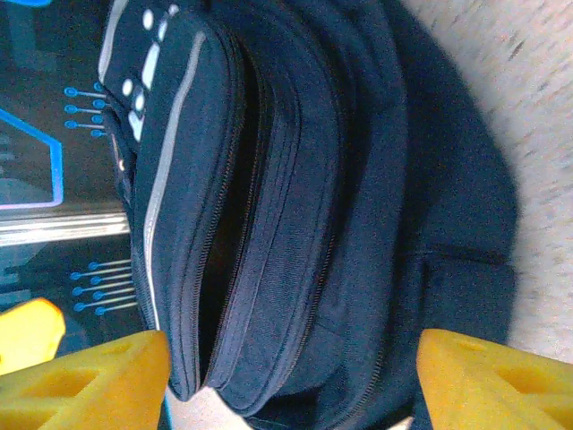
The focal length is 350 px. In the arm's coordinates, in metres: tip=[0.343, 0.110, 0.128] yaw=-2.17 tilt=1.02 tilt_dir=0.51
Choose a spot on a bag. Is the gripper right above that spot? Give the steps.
Bag: at (317, 193)
Going straight down, the gripper lands at: (446, 300)
Gap right in the picture ≈ -0.035 m
Gap up in the picture ≈ 0.041 m
Picture right, in the arm's axes = (cos(yaw), sin(yaw)) = (cos(-2.17), sin(-2.17)) = (-0.564, -0.826)
Picture up, in the arm's axes = (-sin(yaw), cos(yaw)) = (0.826, -0.564)
Move = gap right · picture right + gap up · picture up = -0.035 · (-0.564, -0.826) + 0.041 · (0.826, -0.564) = (0.054, 0.006) m
New position = tip + move = (0.343, 0.110) + (0.054, 0.006) = (0.397, 0.116) m
Length of the move = √(0.054² + 0.006²) = 0.054 m
Lined up (within 0.02 m)? 0.054 ≥ 0.02, so no
